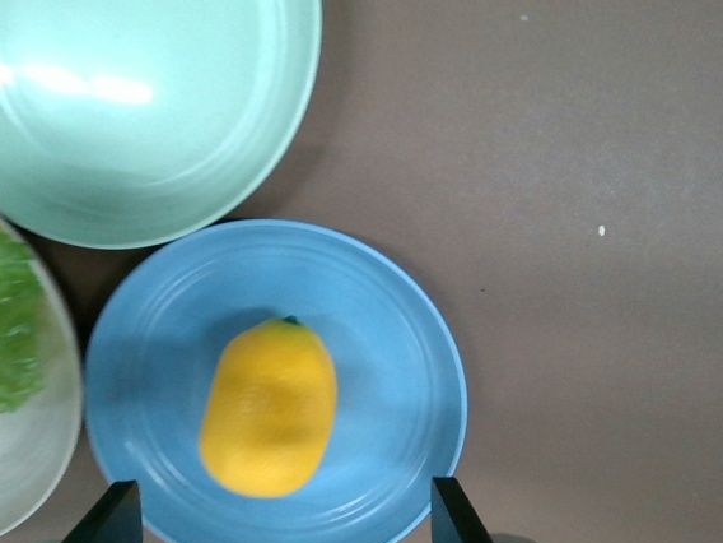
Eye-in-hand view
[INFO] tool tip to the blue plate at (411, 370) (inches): 4
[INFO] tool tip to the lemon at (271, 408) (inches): 2
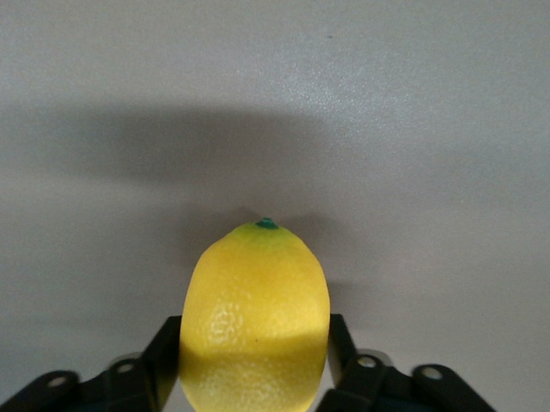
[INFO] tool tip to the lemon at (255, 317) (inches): 2
